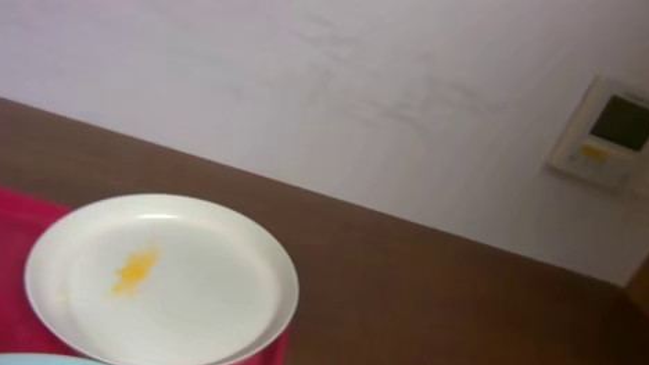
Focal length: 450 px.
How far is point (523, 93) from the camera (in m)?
0.564
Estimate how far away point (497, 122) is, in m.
0.582
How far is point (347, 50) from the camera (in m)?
0.536
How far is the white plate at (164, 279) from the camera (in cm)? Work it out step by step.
Actual span ≈ 18.3 cm
Edge pixels: (38, 242), (286, 325)
Span in pixels = sqrt((286 - 38)^2 + (325 - 242)^2) = 262 px
Depth = focal length * actual span / span in pixels = 450 * 18.3 / 262 = 31.4 cm
